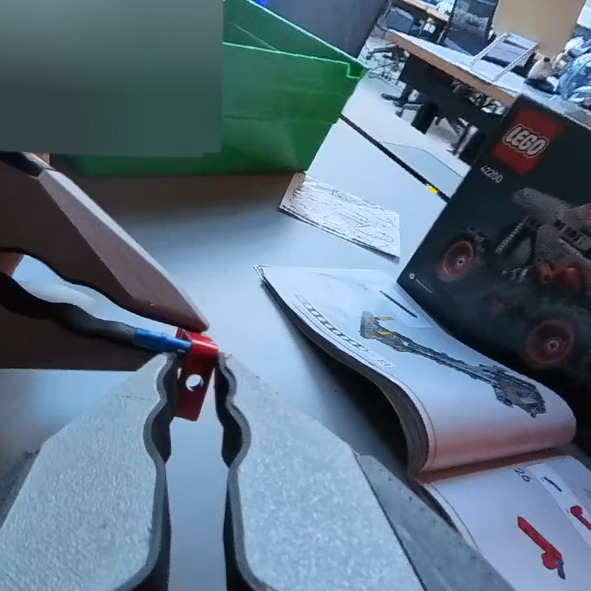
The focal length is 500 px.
Operator: Where along the depth axis is the open instruction booklet @ x=440, y=378, counting from the camera in cm? Digits only.
Robot: 29.7
Operator: How far back from the lens is the point at x=415, y=366 in cm? Digits only.
Robot: 30.3
Operator: Say whether the green bin @ x=279, y=89 sits closer to the lens than the red beam @ x=196, y=381 does. Return a boolean.
Robot: false
Operator: What distance separates the grey table @ x=247, y=230 from the camera in cm? Digits only.
Robot: 41.9
Operator: How far does the camera sit from the point at x=90, y=341 in cm? Digits only.
Robot: 14.5
